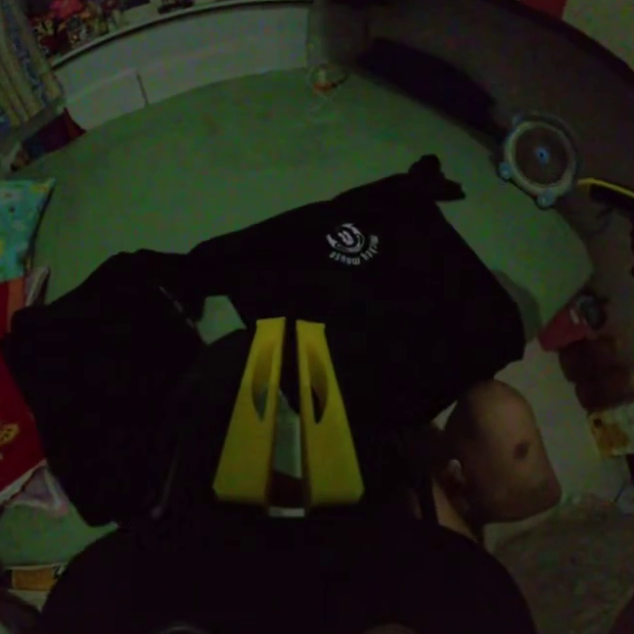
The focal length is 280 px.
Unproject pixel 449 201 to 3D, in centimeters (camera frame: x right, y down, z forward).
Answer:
(45.4, -39.7, 84.2)

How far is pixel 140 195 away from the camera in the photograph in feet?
2.617

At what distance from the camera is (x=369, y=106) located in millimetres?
1142

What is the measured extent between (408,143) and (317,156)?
41.2 cm

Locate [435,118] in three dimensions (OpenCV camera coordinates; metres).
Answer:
(0.623, -1.016, 1.144)

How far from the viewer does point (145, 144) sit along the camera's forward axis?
3.156ft

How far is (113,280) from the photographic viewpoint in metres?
0.473

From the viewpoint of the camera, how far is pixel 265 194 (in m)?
0.800

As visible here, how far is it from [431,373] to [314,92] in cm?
146.9

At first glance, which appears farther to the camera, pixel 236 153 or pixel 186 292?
pixel 236 153

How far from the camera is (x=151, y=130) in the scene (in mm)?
1022

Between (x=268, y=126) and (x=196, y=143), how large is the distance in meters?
0.308

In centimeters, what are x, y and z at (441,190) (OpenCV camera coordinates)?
(41.8, -42.2, 82.0)

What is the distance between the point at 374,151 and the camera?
94.4 cm

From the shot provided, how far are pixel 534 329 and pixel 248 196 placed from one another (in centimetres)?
94.1

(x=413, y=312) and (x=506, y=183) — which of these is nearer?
(x=413, y=312)

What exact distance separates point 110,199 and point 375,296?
997 mm

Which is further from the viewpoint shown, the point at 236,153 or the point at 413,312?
the point at 236,153

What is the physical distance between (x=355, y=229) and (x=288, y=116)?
74.9 centimetres

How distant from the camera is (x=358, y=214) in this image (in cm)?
77.1

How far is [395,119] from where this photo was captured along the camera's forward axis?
108.9 cm
